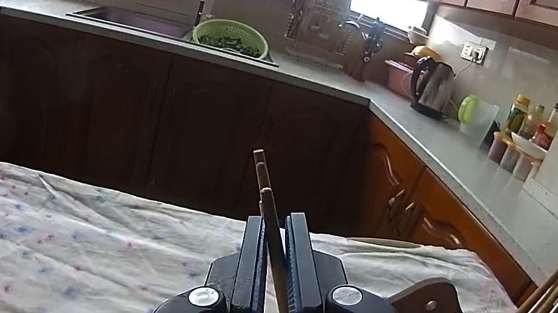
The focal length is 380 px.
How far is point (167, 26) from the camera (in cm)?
153.9
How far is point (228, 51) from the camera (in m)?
1.35
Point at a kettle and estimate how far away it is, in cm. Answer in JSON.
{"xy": [432, 81], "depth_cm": 139.6}
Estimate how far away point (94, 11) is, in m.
1.37
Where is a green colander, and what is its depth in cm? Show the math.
Position in the image: (213, 32)
Edge pixels: (195, 27), (267, 45)
Apparent size = √((267 - 195)² + (45 - 27)²) = 74 px
True size ≈ 30.8 cm
Distance = focal length × true size / apparent size = 380 × 30.8 / 74 = 158.2 cm
